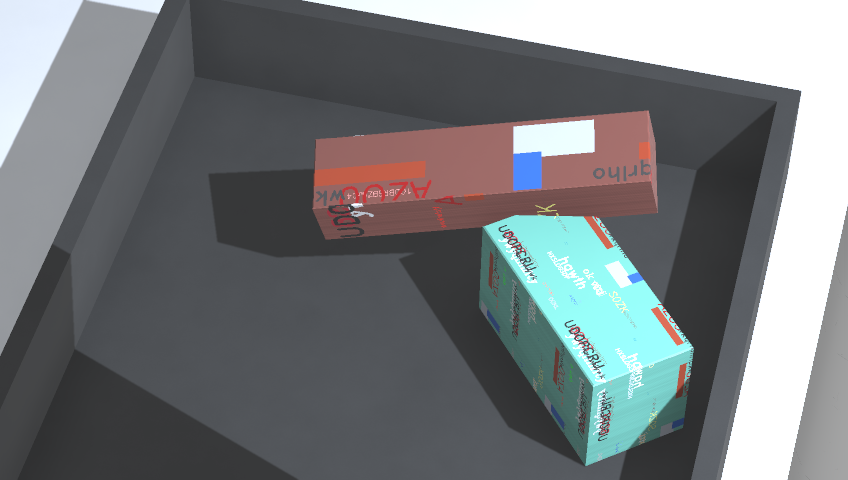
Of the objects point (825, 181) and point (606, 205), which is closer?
point (606, 205)

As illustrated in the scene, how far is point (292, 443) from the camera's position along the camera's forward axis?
1.55 m

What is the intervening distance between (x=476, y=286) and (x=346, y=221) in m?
0.10

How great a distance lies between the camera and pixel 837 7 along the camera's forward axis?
71.30 inches

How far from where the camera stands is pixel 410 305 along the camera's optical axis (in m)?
1.62

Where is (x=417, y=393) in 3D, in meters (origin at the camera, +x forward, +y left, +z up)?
(1.575, 0.004, -0.090)

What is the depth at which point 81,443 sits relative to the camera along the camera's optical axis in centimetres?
154.7

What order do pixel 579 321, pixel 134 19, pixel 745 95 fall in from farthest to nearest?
pixel 134 19, pixel 745 95, pixel 579 321

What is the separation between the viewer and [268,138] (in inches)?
67.47

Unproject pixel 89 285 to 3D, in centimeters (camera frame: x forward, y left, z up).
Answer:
(159.9, 19.8, -2.7)

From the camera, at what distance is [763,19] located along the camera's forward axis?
1.80 m

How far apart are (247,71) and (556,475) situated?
366 mm

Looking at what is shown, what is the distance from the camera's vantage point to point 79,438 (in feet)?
5.08

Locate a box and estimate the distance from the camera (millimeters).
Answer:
(485, 174), 1559 millimeters

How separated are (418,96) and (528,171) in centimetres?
17.9

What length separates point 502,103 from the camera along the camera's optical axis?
170.0 cm

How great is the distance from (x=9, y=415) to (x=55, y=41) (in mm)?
367

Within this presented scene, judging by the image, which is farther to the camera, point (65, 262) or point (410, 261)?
point (410, 261)
